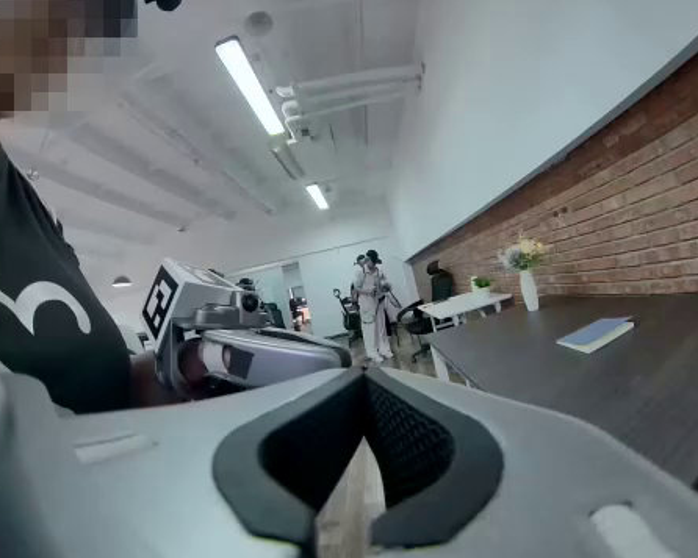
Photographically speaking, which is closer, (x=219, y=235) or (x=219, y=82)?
(x=219, y=82)

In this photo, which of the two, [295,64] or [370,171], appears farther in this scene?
[370,171]

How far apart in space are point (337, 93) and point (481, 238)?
1810 mm

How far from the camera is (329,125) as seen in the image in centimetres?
243.8

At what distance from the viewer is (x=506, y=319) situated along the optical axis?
3.418 ft

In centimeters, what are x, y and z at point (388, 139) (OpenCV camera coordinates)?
(56.6, -203.9, 309.1)

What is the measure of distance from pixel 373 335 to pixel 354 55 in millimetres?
3434

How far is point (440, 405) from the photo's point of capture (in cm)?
7.3

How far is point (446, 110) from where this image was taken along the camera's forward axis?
1.46m

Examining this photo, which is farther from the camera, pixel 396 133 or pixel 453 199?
pixel 396 133

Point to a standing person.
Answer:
[368,291]

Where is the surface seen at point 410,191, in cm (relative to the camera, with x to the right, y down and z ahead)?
(89.1, -126.9, 321.3)

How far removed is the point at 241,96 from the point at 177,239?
406.6 cm

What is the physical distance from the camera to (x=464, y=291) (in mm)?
2561

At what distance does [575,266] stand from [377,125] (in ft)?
9.30

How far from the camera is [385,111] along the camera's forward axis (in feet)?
8.11

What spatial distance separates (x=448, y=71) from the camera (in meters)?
1.21

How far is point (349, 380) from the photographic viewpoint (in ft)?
0.33
